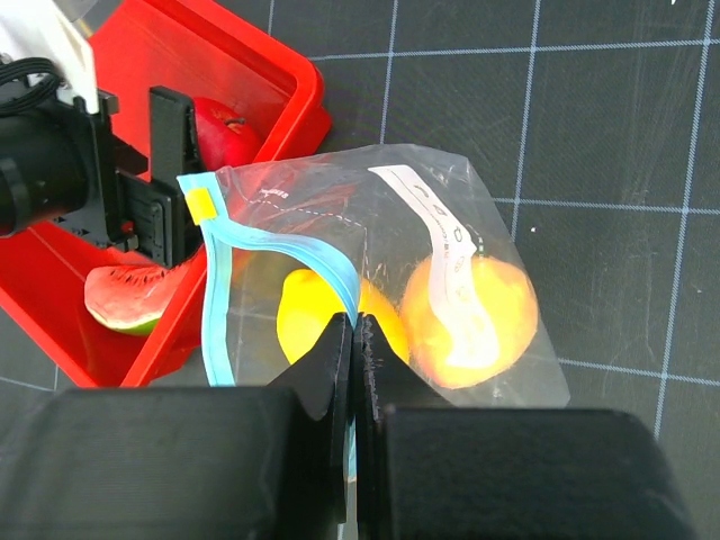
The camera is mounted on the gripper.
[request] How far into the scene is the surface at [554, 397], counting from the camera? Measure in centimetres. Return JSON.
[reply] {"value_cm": 30.2}
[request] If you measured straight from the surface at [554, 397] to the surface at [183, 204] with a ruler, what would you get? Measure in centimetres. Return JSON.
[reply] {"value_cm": 26.9}
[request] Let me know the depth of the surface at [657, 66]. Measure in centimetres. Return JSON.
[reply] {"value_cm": 28.6}
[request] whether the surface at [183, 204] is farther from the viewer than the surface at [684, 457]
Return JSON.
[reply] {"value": false}
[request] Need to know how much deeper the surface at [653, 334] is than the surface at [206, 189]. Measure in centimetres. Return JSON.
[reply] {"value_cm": 9.8}
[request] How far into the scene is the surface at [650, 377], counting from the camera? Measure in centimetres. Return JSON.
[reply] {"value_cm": 28.7}
